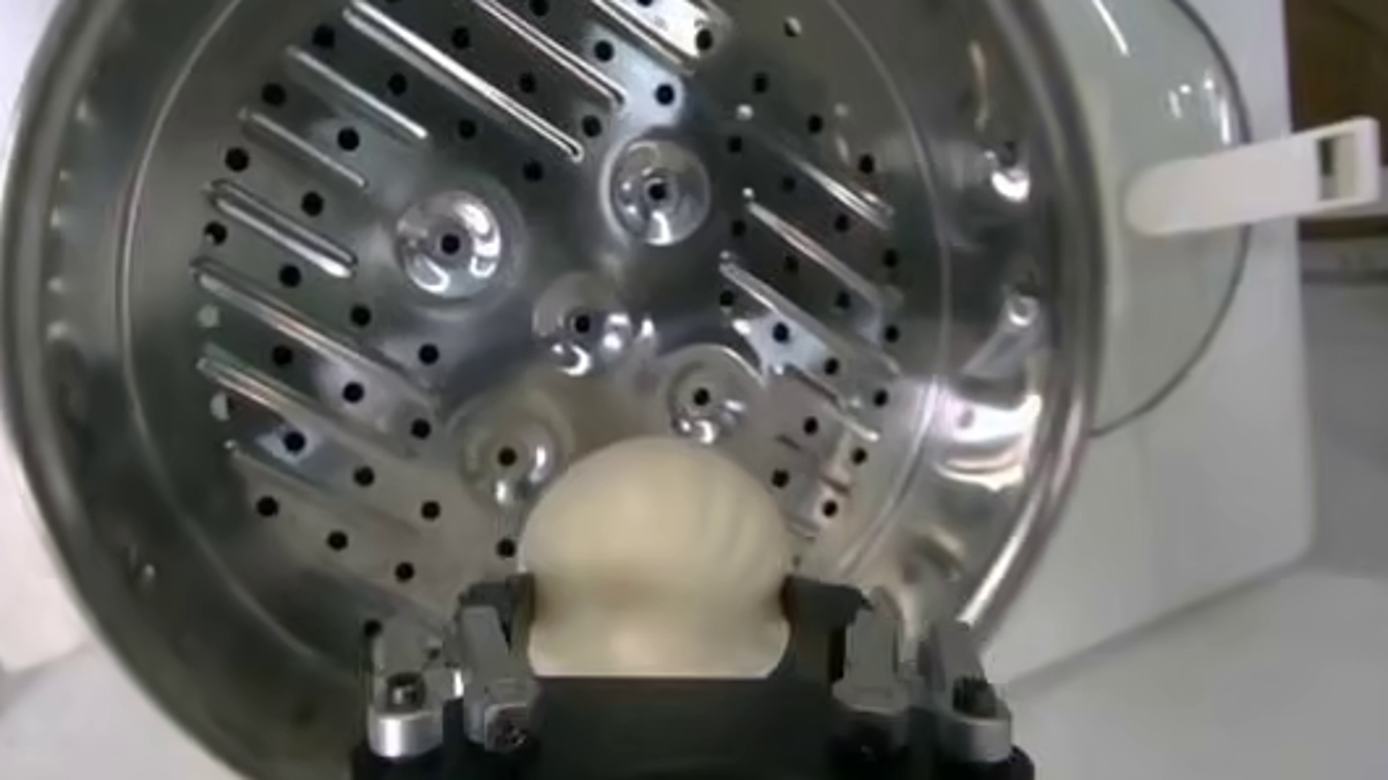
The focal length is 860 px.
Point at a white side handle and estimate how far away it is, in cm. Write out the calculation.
Location: (1305, 174)
Edge pixels: (1245, 146), (1262, 218)
Size in pixels = sqrt((1262 - 1245)^2 + (218 - 146)^2) = 74 px
Real size: about 4.0 cm
Depth = focal length * real size / size in pixels = 860 * 4.0 / 74 = 46.5 cm
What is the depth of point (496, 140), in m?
0.28
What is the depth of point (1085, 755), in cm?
49.0
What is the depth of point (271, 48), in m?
0.25
